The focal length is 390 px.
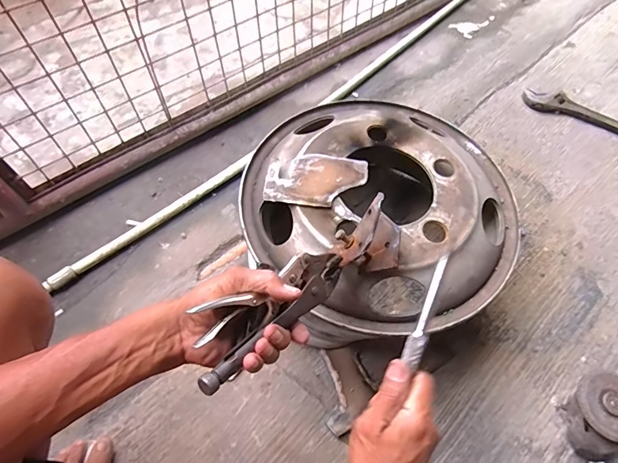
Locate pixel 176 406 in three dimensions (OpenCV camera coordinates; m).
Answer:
(-0.211, 0.279, 0.630)

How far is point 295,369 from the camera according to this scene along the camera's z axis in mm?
658

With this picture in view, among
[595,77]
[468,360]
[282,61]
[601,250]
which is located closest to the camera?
[468,360]

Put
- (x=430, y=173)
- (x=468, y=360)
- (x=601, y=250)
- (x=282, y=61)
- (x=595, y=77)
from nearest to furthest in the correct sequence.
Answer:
(x=430, y=173) < (x=468, y=360) < (x=601, y=250) < (x=282, y=61) < (x=595, y=77)

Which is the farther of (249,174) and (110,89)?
(110,89)

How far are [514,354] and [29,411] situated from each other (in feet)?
2.250

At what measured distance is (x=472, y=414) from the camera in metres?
0.622

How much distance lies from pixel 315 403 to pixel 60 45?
3.806 feet

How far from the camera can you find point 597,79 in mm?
1066

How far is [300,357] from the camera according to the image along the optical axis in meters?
0.668

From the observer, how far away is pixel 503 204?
24.84 inches

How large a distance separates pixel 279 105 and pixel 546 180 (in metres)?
0.658

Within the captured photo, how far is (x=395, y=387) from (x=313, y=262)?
0.508 ft

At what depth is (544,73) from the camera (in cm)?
107.5

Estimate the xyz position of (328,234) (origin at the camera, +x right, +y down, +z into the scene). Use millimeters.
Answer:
(27, 4, 534)

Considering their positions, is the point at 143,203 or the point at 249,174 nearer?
the point at 249,174

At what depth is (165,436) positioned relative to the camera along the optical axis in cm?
61.3

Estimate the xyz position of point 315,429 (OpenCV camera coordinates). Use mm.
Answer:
(10, 311, 611)

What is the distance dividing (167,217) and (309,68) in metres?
0.531

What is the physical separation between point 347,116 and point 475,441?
22.31 inches

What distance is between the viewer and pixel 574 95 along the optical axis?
40.37 inches

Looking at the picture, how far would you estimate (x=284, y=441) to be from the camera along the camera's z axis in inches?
23.83

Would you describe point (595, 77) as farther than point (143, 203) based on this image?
Yes
